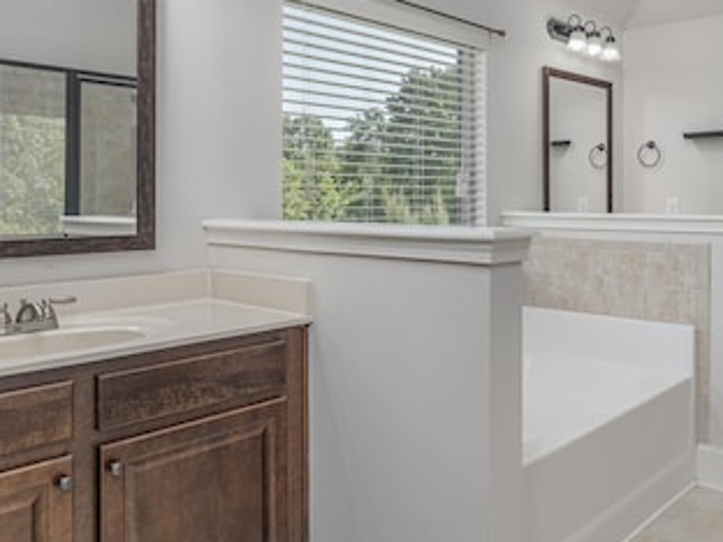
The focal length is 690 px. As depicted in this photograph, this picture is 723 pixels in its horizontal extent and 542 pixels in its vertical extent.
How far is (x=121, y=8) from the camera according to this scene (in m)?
2.29

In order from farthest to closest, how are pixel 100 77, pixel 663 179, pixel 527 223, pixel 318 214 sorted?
pixel 663 179 > pixel 527 223 > pixel 318 214 > pixel 100 77

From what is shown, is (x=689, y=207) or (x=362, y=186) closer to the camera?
(x=362, y=186)

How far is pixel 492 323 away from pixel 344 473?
704 millimetres

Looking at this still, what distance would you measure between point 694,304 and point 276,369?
1802 millimetres

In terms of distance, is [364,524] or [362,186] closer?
[364,524]

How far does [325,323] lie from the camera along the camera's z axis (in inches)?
82.2

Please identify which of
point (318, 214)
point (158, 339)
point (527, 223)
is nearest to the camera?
point (158, 339)

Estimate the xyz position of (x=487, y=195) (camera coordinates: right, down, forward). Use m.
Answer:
(0.66, -0.39, 3.52)

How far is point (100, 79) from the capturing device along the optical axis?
2280mm

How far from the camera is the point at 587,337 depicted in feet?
10.4

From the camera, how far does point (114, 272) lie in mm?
2372

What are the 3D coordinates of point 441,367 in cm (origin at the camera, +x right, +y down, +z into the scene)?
(21, 23, 175)

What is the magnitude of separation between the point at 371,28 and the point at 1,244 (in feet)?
5.31

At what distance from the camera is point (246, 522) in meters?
2.06

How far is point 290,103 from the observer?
273 cm

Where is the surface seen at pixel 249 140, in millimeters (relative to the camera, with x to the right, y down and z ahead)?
(-391, -485, 2608)

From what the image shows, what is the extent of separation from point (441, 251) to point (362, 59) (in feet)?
5.05

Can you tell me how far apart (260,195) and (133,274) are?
0.52m

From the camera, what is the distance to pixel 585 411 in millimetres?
2737

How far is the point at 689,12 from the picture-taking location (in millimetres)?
3823

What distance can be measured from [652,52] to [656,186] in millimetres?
874
